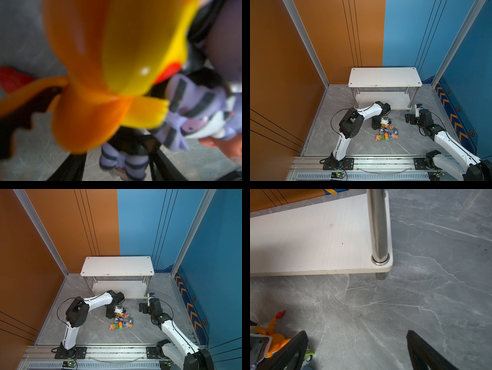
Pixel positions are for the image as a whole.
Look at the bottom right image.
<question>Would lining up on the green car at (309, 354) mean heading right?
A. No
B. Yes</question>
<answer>A. No</answer>
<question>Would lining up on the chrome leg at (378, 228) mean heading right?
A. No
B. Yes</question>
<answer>B. Yes</answer>
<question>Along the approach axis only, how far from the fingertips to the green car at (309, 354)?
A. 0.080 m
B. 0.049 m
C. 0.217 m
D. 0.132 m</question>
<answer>B. 0.049 m</answer>
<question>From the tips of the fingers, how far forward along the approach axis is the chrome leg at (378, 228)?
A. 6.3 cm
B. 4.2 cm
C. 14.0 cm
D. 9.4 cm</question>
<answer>A. 6.3 cm</answer>
